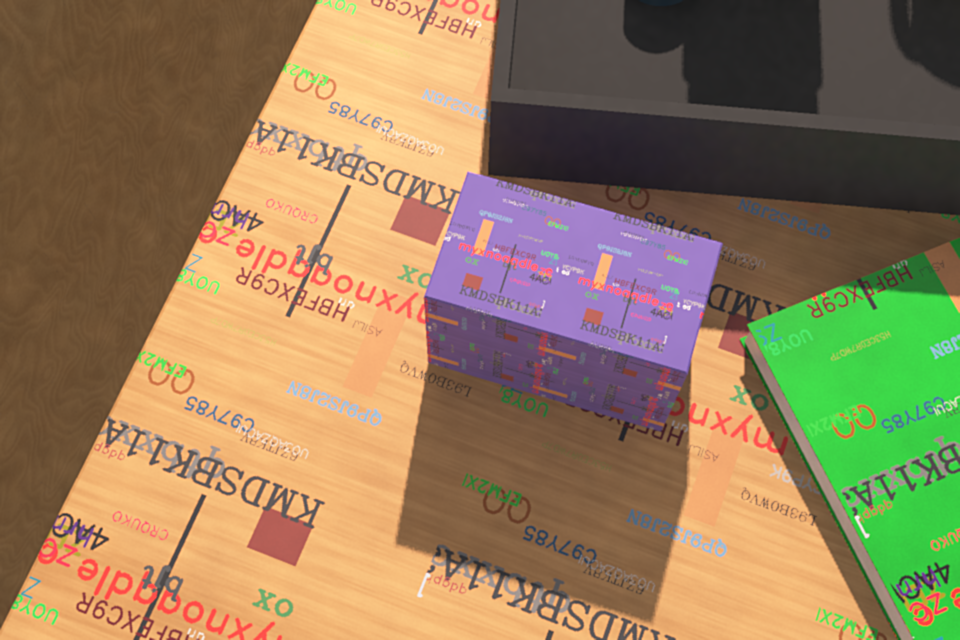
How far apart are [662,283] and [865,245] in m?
0.154

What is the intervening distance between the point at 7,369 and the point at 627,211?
0.472m

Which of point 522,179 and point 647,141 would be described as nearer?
point 647,141

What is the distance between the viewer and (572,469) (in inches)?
26.26

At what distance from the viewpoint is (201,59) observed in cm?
110.1

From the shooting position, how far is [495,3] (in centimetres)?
75.8

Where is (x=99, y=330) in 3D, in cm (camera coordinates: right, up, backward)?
(-29.2, -0.8, -109.5)

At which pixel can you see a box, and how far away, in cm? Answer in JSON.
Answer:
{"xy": [567, 300], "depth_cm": 60.6}

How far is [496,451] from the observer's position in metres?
0.670

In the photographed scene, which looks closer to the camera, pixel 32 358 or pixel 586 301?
pixel 586 301

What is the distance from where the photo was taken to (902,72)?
0.743m

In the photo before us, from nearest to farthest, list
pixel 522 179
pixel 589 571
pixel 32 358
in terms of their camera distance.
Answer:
1. pixel 589 571
2. pixel 522 179
3. pixel 32 358

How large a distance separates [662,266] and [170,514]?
252mm

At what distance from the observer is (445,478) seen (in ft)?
2.181

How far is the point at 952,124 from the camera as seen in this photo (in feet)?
2.402

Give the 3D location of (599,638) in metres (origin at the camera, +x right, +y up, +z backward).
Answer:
(0.054, -0.143, -0.639)

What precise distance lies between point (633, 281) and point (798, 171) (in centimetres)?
13.1

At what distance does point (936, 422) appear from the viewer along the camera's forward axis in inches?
25.84
